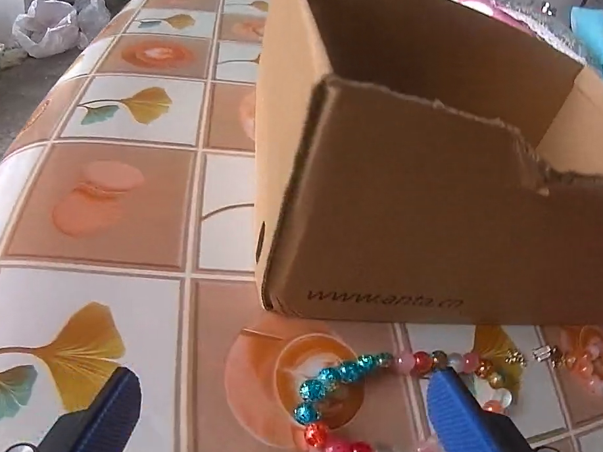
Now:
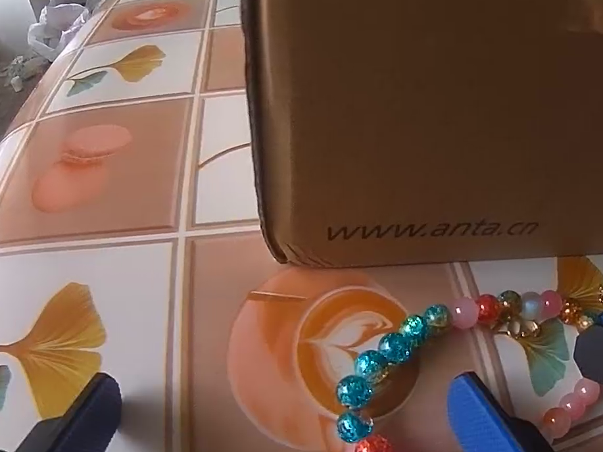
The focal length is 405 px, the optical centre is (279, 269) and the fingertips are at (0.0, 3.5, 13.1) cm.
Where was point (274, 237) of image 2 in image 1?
[268, 293]
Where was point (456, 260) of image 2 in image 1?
[396, 321]
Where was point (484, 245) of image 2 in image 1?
[420, 313]
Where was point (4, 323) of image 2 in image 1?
[31, 328]
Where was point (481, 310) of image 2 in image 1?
[417, 362]
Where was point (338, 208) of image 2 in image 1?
[320, 279]
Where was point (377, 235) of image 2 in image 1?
[343, 299]
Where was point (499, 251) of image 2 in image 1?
[431, 318]
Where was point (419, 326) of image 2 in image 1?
[369, 362]
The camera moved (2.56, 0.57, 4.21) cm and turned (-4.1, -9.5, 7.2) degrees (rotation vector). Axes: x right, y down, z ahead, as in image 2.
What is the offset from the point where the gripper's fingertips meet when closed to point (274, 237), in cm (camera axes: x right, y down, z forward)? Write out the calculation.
In image 1: (268, 293)
Lens distortion: small
Without the rotation = (268, 293) rotated by (4.1, 9.5, -7.2) degrees = (337, 261)
Shift in x = 337 - 274 = 63 px
Pixels from centre = 337 - 279 = 58 px
Depth = (focal length * move right - pixels from centre * move ahead) / shift = (405 * 2.56 - 58 * 4.21) / 63 = (1036.8 - 244.18) / 63 = 792.62 / 63 = 12.6 cm
Right of the camera = (x - centre x) * depth / focal length = (274 - 279) * 12.6 / 405 = -0.2 cm
Down from the camera = (y - centre y) * depth / focal length = (237 - 269) * 12.6 / 405 = -1.0 cm
Offset = (right, down, depth) - fingertips = (-0.2, -1.0, 12.6) - (0.0, 3.5, 13.1) = (-0.2, -4.5, -0.5) cm
Would the fingertips close on that exact spot? no
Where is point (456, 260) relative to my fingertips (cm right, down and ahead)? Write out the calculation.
In image 1: (396, 321)
Lens distortion: too large to triangulate
Depth ~ 13.9 cm
Right of the camera ~ 6.5 cm
Down from the camera ~ -0.3 cm
Offset = (right, down, depth) - fingertips = (6.5, -0.3, 13.9) - (0.0, 3.5, 13.1) = (6.5, -3.8, 0.8) cm
Would the fingertips close on that exact spot? no
